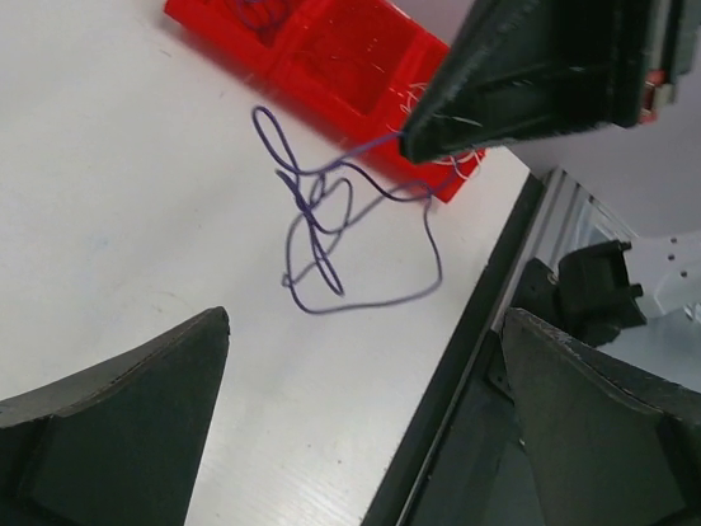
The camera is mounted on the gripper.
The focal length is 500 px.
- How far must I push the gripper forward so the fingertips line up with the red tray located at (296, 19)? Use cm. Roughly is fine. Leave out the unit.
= 42
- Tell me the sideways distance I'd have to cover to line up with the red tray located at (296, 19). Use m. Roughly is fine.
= left: 0.07
